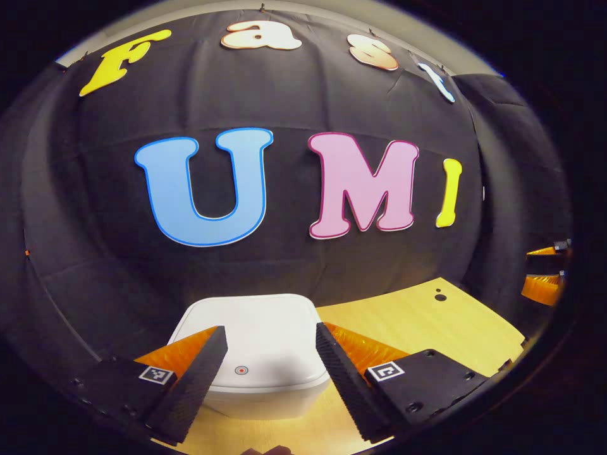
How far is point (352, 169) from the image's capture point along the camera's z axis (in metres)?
0.486

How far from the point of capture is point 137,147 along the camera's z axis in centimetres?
33.6

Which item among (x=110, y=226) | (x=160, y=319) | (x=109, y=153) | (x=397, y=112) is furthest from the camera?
(x=160, y=319)

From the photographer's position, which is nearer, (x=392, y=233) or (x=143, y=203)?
(x=143, y=203)

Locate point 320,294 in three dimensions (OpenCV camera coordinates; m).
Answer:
(0.061, 0.249, 0.637)

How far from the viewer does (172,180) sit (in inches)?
15.38

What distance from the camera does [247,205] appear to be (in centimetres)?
46.1

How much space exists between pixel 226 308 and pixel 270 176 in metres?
0.336

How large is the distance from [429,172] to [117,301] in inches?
46.36

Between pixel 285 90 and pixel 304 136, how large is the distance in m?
0.146

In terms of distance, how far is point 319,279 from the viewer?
0.606 metres

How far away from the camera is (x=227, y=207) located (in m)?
0.454

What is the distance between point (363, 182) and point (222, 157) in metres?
0.355

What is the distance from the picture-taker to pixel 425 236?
632 mm

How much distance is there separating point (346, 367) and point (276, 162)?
0.454m

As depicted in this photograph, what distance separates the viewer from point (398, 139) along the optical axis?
487 mm

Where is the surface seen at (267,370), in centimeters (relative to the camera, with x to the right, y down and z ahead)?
(-3.3, 18.9, 17.8)

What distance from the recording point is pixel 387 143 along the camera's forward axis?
483 mm

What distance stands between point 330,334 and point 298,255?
43.3 cm

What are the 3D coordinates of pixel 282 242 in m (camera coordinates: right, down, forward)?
(-0.055, 0.044, 0.524)

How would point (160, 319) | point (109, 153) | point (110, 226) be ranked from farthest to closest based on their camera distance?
1. point (160, 319)
2. point (110, 226)
3. point (109, 153)

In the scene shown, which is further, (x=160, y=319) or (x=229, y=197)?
(x=160, y=319)
